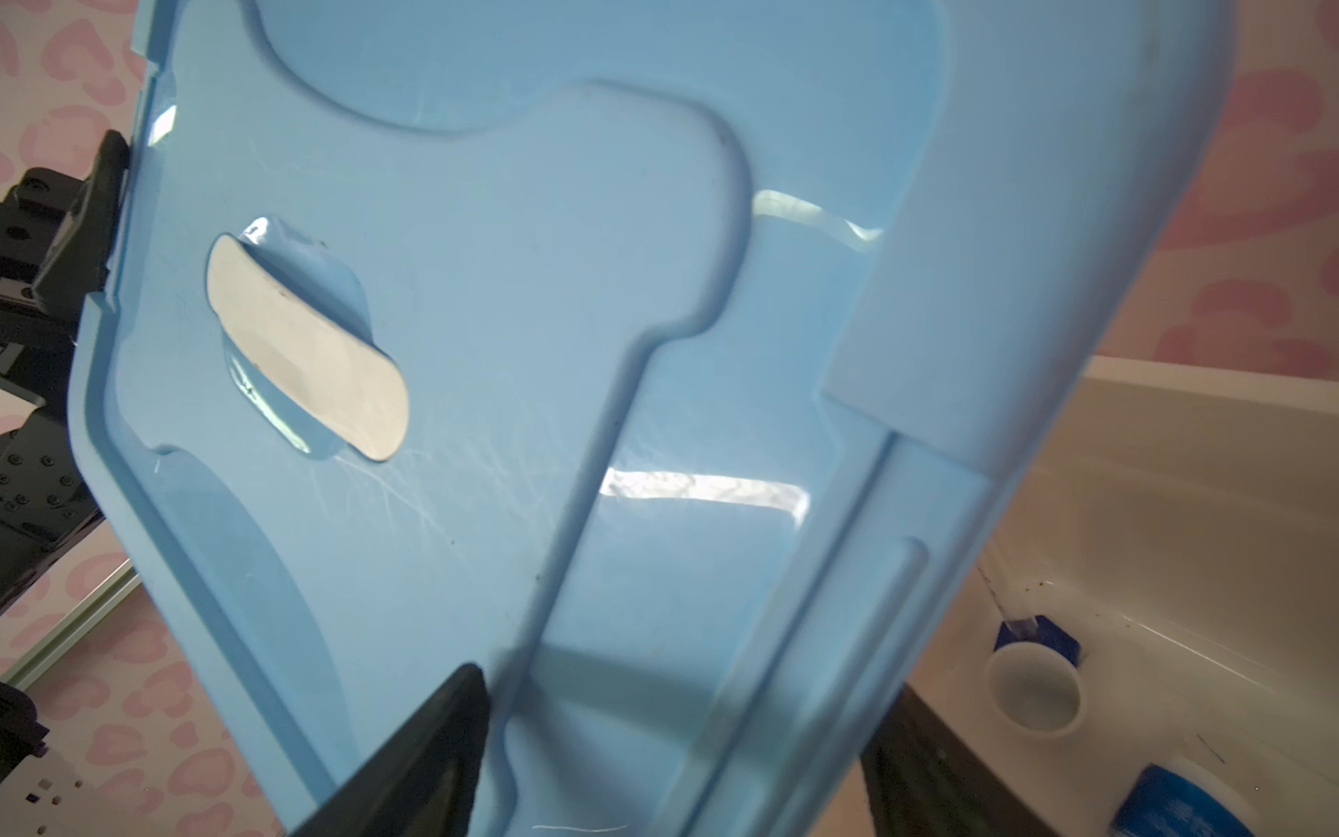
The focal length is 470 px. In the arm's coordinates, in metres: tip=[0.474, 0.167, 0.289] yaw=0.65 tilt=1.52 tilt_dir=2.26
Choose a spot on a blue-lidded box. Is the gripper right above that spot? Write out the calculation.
Blue-lidded box: pixel (732, 257)
Going straight down, the gripper lands at: (659, 687)
Offset right in the picture ≈ 0.054 m
Offset up in the picture ≈ 0.017 m
Picture right, in the arm's axes = (cos(yaw), sin(yaw)) = (cos(0.65), sin(0.65)) = (0.796, 0.605)
Picture up, in the arm's axes = (-sin(yaw), cos(yaw)) = (-0.605, 0.796)
Move = offset right × picture right + offset up × picture up = 0.054 × (0.796, 0.605) + 0.017 × (-0.605, 0.796) = (0.033, 0.046) m
Goal = tip + move = (0.474, 0.167) + (0.033, 0.046) = (0.507, 0.213) m
Distance to move = √(0.033² + 0.046²) = 0.057 m
Lined up (within 0.02 m)? 0.057 ≥ 0.02, so no
